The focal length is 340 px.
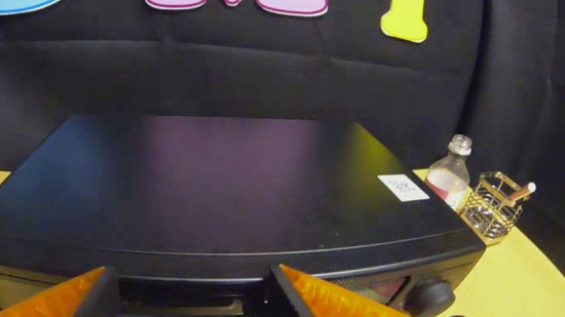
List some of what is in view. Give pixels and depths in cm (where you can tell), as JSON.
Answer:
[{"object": "small wire basket", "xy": [494, 204]}, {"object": "black boxy toaster oven", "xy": [200, 197], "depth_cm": 19.5}, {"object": "clear plastic bottle", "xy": [449, 171]}]

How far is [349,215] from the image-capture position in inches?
7.98

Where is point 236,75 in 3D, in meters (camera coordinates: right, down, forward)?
(-0.083, -0.183, 0.626)

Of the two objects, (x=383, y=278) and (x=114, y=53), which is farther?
(x=114, y=53)

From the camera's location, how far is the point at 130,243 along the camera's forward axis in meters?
0.149

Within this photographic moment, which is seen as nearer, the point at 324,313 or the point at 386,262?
the point at 324,313

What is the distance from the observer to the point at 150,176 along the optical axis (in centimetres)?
20.5

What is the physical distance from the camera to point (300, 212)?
0.198m

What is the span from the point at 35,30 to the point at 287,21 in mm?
479

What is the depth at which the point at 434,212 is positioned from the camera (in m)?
0.217

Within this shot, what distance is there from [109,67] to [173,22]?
15.1 cm

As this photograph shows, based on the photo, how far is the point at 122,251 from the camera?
0.469 ft

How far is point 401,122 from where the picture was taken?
846 mm

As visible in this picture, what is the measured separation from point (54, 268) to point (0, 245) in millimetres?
36

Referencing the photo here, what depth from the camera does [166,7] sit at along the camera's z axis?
0.514 meters

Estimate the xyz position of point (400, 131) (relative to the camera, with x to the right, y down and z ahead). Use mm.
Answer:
(318, -75, 861)

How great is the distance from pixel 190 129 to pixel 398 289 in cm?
21.6

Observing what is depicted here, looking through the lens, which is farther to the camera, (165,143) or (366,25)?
(366,25)
